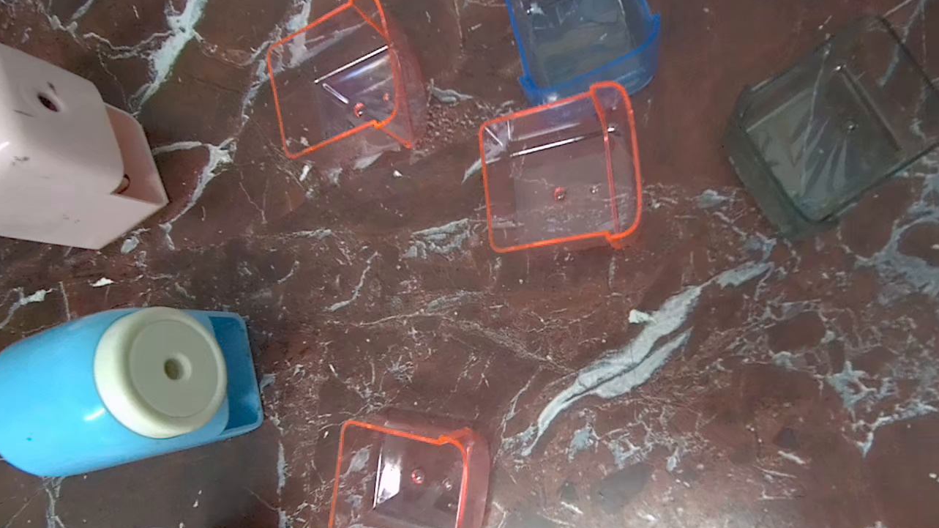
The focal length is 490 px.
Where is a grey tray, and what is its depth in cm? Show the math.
Position in the image: (837, 121)
Edges: (792, 64), (876, 186)
Apparent size = sqrt((876 - 792)^2 + (186 - 64)^2) = 148 px
Real size: about 5.6 cm
Depth = focal length * real size / apparent size = 490 * 5.6 / 148 = 18.5 cm
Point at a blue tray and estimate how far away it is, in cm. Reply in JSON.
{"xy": [581, 12], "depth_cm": 22.0}
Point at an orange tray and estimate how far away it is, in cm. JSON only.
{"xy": [408, 493], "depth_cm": 23.8}
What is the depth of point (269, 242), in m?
0.258
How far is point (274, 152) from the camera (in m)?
0.258
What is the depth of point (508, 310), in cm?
22.8
